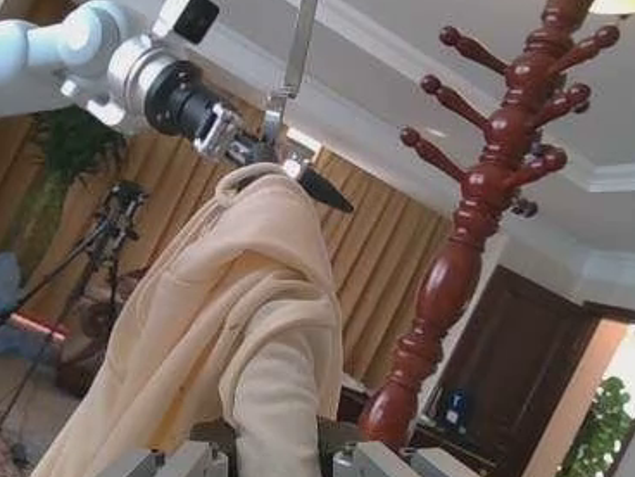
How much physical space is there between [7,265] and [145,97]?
3722 millimetres

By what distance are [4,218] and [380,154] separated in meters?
2.683

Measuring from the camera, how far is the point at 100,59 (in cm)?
61.4

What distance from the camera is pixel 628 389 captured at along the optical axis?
478.1 centimetres

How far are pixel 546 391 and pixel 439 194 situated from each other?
1683 mm

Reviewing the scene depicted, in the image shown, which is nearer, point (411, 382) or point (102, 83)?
point (102, 83)

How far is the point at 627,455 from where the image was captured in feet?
14.306

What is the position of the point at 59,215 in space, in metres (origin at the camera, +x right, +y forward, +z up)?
(-1.763, 4.465, 0.162)

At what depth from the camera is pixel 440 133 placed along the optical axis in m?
4.613

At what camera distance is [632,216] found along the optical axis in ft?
14.362

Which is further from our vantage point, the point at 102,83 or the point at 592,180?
the point at 592,180

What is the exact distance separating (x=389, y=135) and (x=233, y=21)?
1380 mm

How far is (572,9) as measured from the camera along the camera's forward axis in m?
1.101

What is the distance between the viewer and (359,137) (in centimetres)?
486.1

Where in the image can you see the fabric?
(245, 296)

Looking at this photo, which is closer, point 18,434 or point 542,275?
point 18,434

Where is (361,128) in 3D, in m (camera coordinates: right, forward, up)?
(0.294, 4.864, 0.762)

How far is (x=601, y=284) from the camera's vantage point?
17.483 ft
